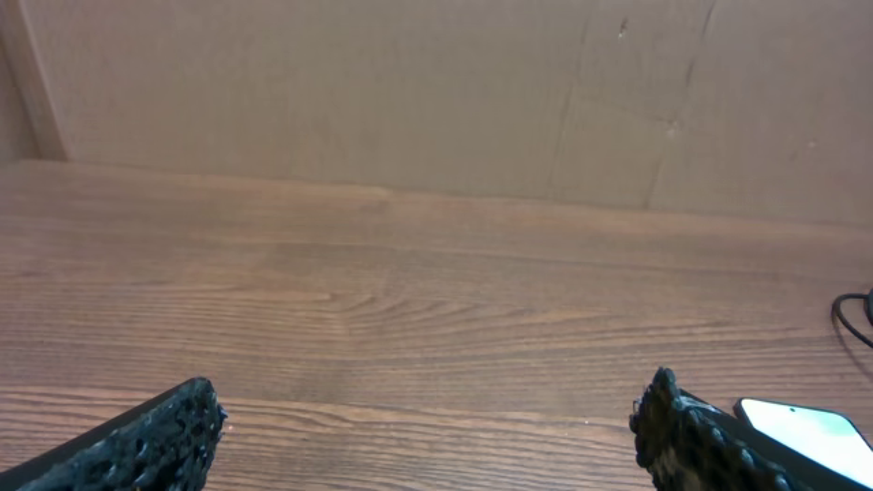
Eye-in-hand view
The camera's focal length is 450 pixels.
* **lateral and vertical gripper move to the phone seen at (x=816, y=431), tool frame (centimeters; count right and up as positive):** [26, -17]
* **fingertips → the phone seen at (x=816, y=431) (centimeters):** 34
